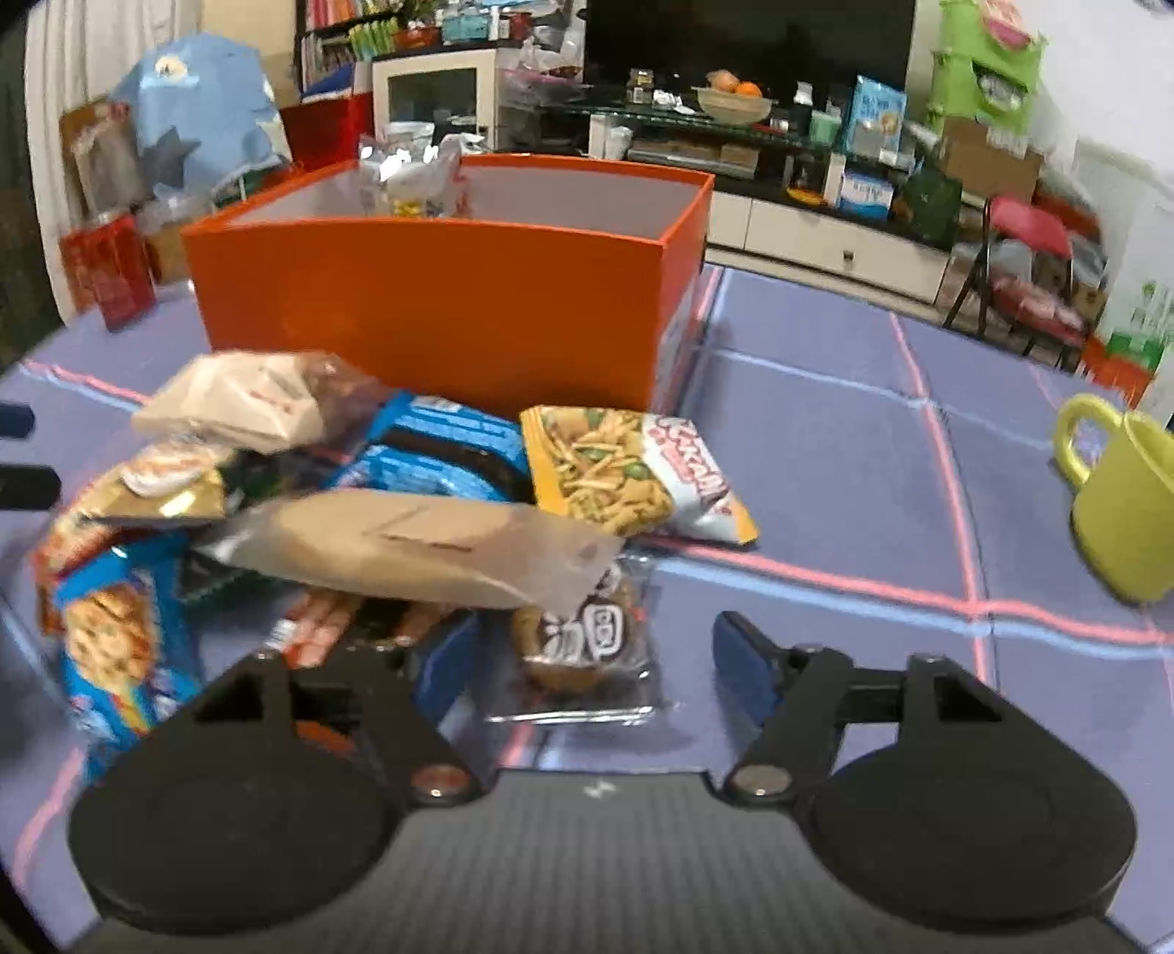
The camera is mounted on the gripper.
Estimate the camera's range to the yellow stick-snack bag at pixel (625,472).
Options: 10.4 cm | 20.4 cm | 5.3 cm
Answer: 20.4 cm
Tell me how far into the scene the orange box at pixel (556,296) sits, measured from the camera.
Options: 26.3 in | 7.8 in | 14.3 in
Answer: 7.8 in
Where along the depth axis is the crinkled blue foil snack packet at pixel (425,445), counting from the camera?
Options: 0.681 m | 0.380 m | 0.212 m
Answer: 0.212 m
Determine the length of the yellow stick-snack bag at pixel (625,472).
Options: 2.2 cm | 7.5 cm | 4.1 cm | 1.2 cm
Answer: 7.5 cm
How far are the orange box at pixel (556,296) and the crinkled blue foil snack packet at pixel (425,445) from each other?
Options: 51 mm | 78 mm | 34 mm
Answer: 78 mm
